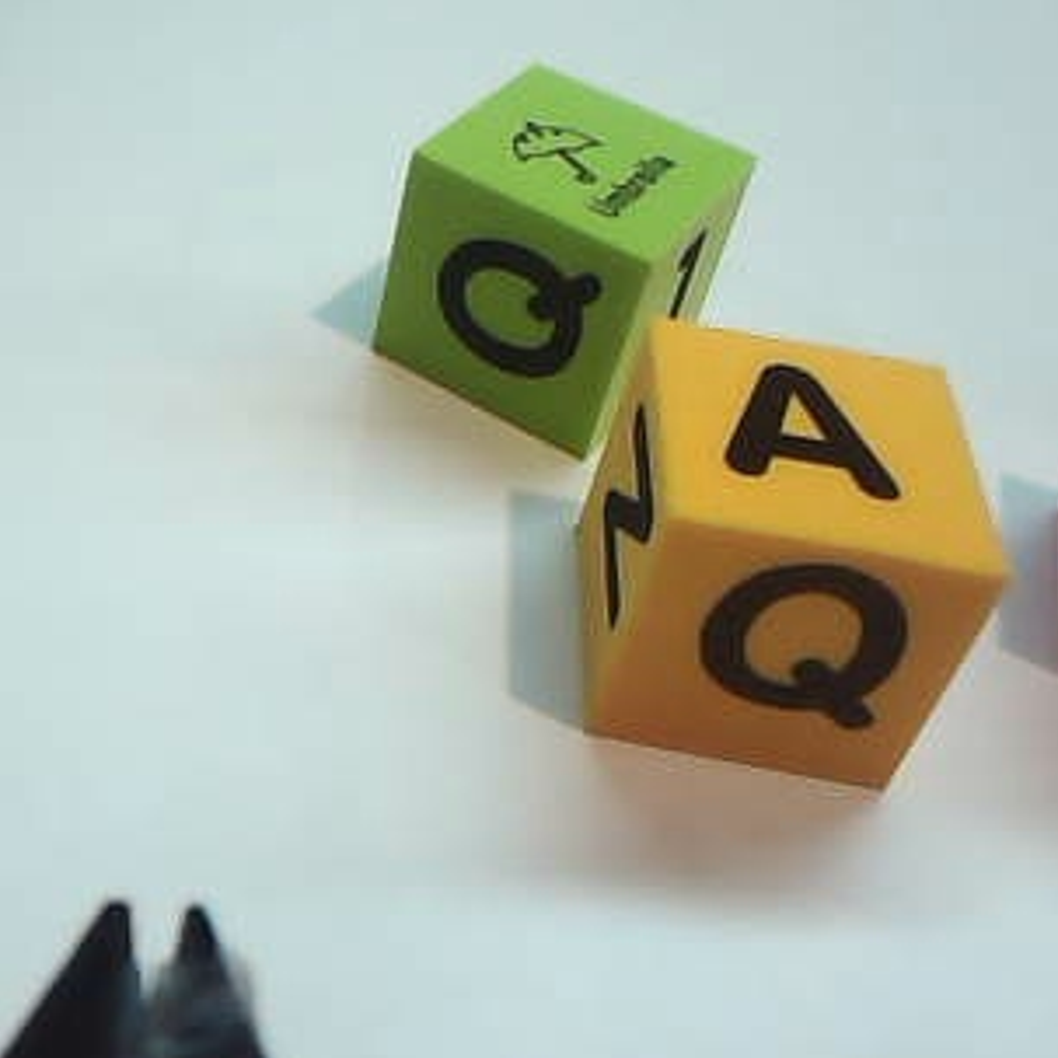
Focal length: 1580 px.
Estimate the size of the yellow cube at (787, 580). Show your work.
True size: about 7.0 cm
Endpoints: (752, 763), (833, 349)
Apparent size = sqrt((833 - 752)^2 + (763 - 349)^2) = 422 px
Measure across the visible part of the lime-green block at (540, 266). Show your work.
True size: about 6.9 cm
Endpoints: (477, 404), (618, 99)
Apparent size = sqrt((618 - 477)^2 + (404 - 99)^2) = 336 px
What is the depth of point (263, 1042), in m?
0.213
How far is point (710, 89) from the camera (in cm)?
44.7
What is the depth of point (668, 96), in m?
0.439
